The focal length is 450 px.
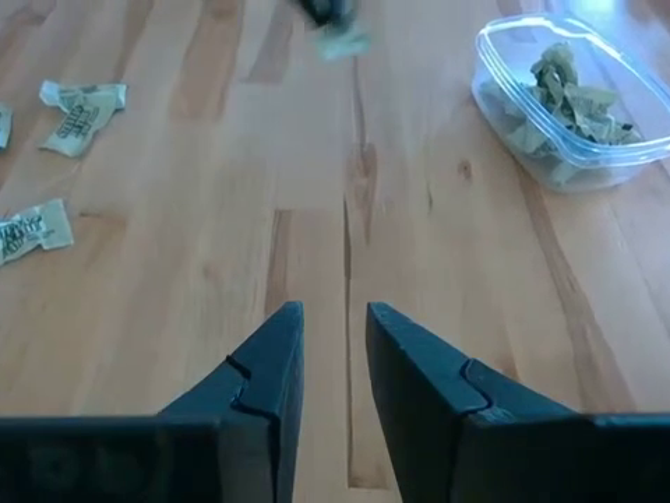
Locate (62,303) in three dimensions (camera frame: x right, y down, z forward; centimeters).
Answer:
(-14.7, 2.8, 23.3)

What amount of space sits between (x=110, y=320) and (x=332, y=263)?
12.5 cm

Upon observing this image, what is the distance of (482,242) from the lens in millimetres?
283

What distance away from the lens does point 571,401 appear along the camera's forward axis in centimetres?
23.2

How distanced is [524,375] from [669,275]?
0.396 feet

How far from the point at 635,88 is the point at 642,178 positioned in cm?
6.2

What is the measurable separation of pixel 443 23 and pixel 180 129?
26.7 centimetres

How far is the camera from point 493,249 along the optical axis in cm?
28.1

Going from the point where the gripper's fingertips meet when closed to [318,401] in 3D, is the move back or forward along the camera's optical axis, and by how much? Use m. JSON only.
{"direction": "forward", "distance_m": 0.109}

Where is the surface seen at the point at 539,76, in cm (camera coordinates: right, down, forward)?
(14.7, -12.6, 33.7)

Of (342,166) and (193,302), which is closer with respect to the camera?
(193,302)

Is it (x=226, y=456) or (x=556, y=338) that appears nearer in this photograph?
(x=226, y=456)

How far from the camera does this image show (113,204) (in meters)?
0.27

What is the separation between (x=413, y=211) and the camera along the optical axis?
292 mm

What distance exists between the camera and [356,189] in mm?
299

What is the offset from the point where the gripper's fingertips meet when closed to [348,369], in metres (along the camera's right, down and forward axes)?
(0.004, 0.041, 0.119)

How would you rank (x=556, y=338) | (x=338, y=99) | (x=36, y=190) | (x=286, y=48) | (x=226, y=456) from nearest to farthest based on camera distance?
(x=226, y=456) → (x=556, y=338) → (x=36, y=190) → (x=338, y=99) → (x=286, y=48)

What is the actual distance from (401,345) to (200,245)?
0.20 metres

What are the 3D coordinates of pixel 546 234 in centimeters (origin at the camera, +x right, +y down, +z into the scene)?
(13.0, -1.1, 29.1)

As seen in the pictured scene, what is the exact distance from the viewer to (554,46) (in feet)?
1.11

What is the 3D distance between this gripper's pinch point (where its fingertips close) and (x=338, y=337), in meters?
0.13

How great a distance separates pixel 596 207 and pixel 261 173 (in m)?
0.22

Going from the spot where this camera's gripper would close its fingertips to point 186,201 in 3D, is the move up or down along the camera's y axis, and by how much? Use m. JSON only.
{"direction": "up", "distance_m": 0.049}

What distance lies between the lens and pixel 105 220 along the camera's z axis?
0.873ft

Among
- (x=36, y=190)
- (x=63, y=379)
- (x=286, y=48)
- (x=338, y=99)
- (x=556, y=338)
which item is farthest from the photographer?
(x=286, y=48)

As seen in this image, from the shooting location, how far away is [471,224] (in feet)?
0.95

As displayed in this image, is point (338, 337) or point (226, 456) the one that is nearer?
point (226, 456)
